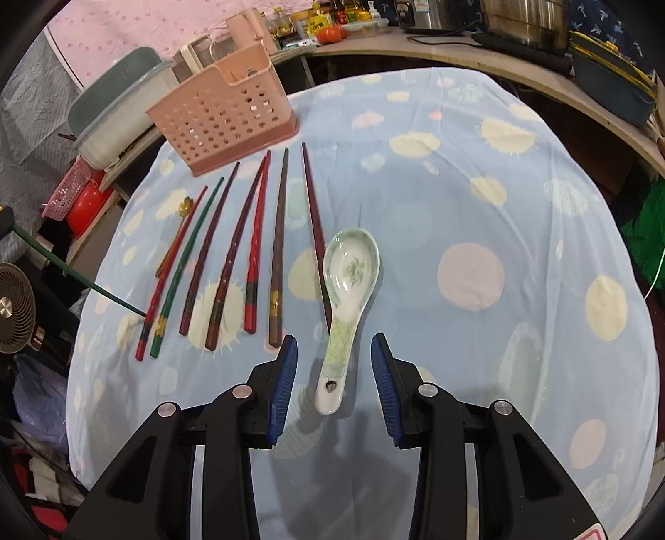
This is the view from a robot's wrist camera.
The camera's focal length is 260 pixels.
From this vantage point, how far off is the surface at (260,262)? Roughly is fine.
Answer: 21 centimeters.
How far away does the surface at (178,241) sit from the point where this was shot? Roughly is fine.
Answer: 26 centimeters.
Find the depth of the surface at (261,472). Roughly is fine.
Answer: 12 centimeters.
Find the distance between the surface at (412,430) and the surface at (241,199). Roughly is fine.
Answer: 27 centimeters.
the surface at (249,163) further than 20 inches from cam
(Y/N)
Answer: N.
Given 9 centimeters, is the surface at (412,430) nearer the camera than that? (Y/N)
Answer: Y.
